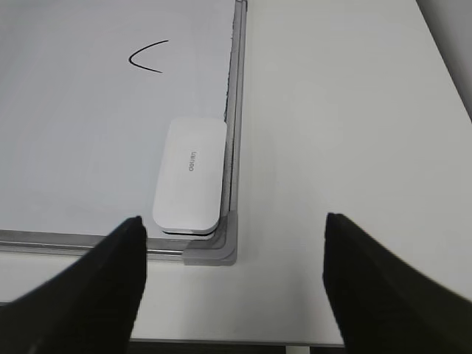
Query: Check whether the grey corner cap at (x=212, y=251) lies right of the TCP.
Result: no
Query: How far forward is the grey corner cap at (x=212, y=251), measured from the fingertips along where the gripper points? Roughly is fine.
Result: about 16 centimetres
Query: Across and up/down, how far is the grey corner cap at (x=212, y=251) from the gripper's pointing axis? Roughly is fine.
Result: left by 2 centimetres; down by 13 centimetres
